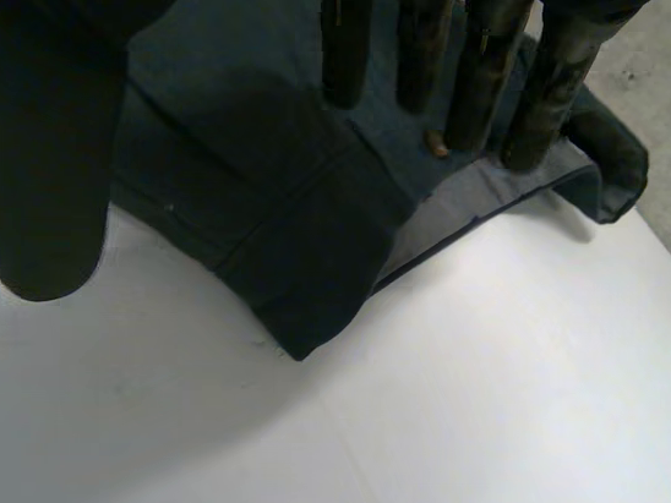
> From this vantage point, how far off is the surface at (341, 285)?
18.1 centimetres
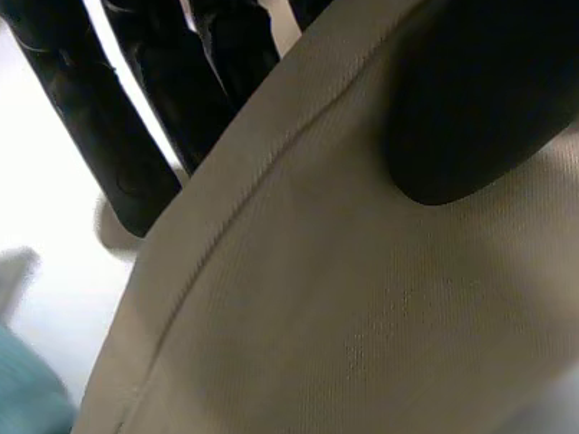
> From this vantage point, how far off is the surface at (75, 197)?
26.5 centimetres
